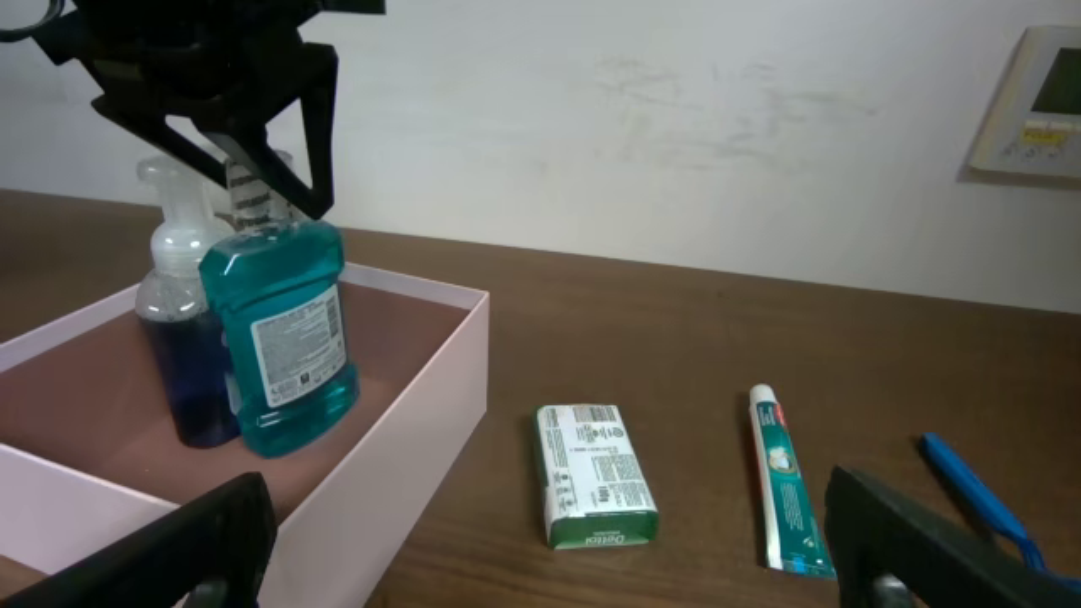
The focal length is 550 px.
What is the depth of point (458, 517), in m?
0.300
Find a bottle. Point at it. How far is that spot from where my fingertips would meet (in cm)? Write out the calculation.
Where the fingertips would meet: at (534, 503), depth ≈ 9.5 cm
Bottle: at (272, 269), depth ≈ 28.0 cm
Ahead = object depth - fingertip depth = 28.0 - 9.5 = 18.5 cm
Right of the fingertips ≈ -13.4 cm
Down from the fingertips ≈ -5.2 cm
Distance = √(ahead² + right² + down²) = √(18.5² + (-13.4)² + (-5.2)²) = 23.4 cm
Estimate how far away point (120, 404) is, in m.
0.323
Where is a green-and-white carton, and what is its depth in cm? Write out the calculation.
Pixel: (598, 500)
Edge pixels: (543, 479), (639, 470)
Size in pixels = √((639 - 543)² + (479 - 470)²) = 96 px
Physical size ≈ 5.3 cm
Distance from the camera = focal length · physical size / size in pixels = 550 · 5.3 / 96 = 30.4 cm
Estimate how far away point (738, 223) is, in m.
0.593
